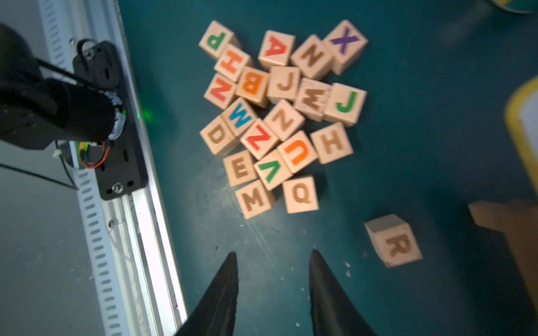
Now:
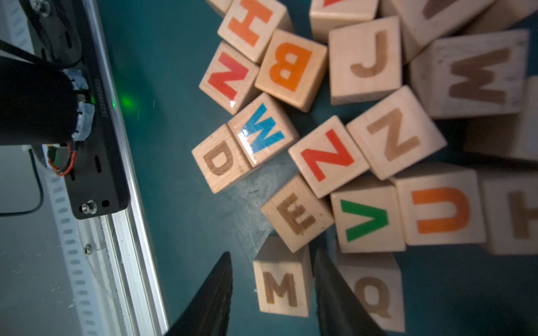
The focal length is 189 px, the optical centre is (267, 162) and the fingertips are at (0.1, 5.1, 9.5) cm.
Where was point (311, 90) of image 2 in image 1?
[263, 95]
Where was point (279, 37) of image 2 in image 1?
[247, 69]
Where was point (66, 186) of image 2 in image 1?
[96, 176]
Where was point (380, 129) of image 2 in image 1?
[277, 118]
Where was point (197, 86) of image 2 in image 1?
[202, 96]
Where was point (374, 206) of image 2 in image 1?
[272, 161]
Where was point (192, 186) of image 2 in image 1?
[195, 162]
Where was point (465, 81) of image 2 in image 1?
[310, 97]
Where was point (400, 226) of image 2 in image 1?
[286, 166]
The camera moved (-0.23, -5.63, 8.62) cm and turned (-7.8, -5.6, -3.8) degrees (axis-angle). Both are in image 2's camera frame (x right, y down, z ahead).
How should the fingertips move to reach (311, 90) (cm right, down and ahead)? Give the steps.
Same point in image 1: (263, 95)
Lens distortion: small, but non-square pixels can throw off triangulation
Depth by eye ≈ 9.9 cm
Right of the camera ≈ 2.3 cm
Down from the camera ≈ -3.5 cm
From the fingertips = (right, down, depth) - fingertips = (2.3, -3.5, 9.9) - (0.1, 5.1, 9.5) = (2.2, -8.6, 0.4) cm
Is that point where the fingertips would close? no
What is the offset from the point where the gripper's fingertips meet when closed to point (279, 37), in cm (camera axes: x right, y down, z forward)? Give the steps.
Same point in image 1: (247, 69)
Lens distortion: small
Corrected for the turn = (247, 69) rotated by (7.8, 5.6, 3.8) degrees = (272, 34)
Shift in x = 272 - 279 = -7 px, too small to triangulate
Depth by eye ≈ 9.8 cm
Right of the camera ≈ 0.6 cm
Down from the camera ≈ -6.1 cm
From the fingertips = (right, down, depth) - fingertips = (0.6, -6.1, 9.8) - (0.1, 5.1, 9.5) = (0.5, -11.2, 0.3) cm
Is that point where the fingertips would close? no
